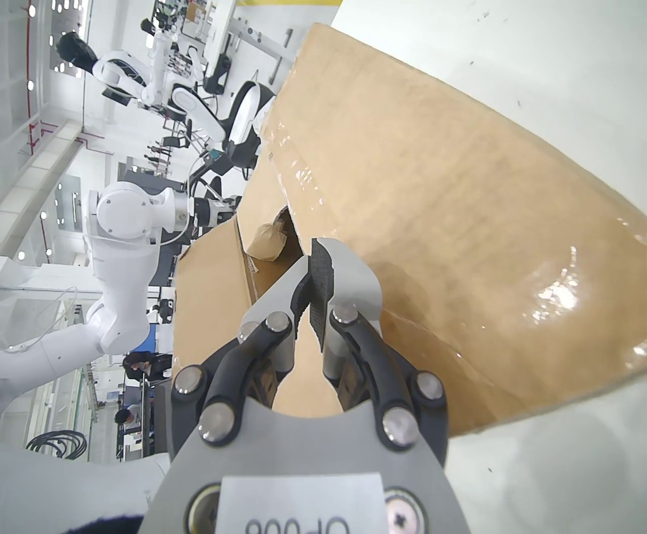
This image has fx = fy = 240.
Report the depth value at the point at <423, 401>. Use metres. roughly 0.065 m
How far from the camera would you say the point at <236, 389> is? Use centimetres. roughly 6.5 cm
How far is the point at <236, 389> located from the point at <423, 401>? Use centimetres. roughly 5.1 cm
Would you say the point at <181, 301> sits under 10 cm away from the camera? no
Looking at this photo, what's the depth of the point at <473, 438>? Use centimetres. roughly 21.0 cm
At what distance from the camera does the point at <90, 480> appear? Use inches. roughly 13.9 in
